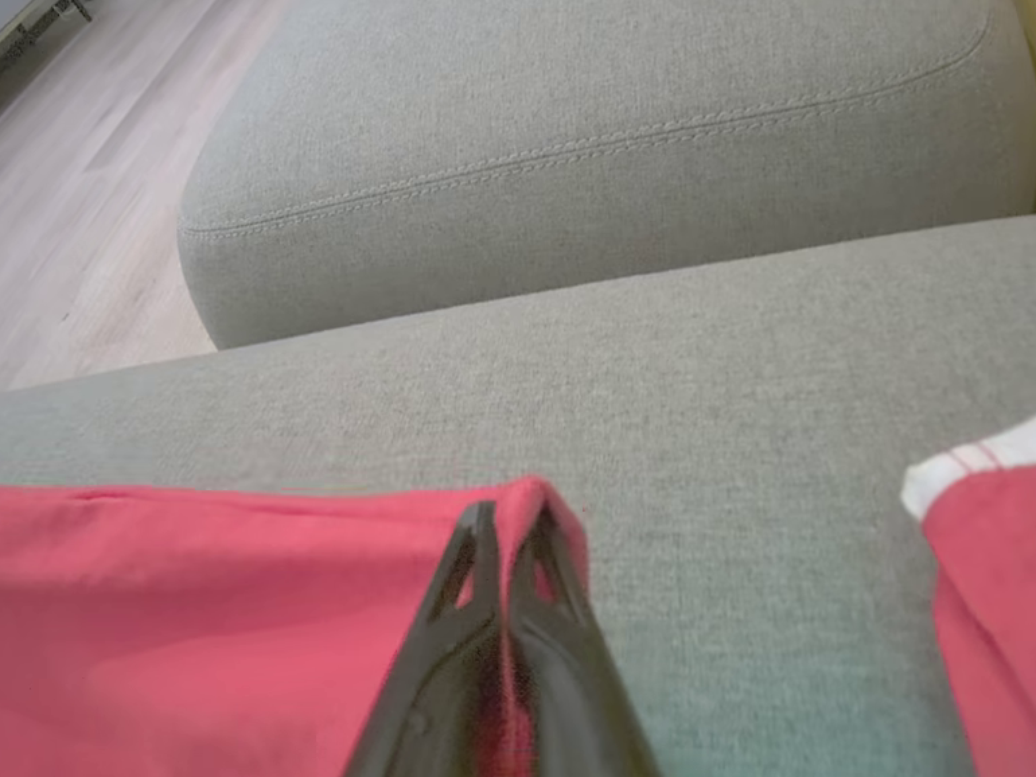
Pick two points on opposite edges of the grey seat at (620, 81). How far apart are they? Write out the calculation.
Real size ≈ 49.1 cm
Endpoints: (203, 152), (1015, 15)
Size in pixels = sqrt((1015 - 203)^2 + (152 - 15)^2) = 823 px
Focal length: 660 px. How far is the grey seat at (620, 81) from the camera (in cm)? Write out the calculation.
Depth = focal length * real size / size in pixels = 660 * 49.1 / 823 = 39.4 cm
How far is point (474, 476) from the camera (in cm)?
20.2
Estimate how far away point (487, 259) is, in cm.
39.5
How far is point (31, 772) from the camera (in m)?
0.176
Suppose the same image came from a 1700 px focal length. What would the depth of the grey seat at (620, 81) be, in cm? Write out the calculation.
Depth = focal length * real size / size in pixels = 1700 * 49.1 / 823 = 101.4 cm
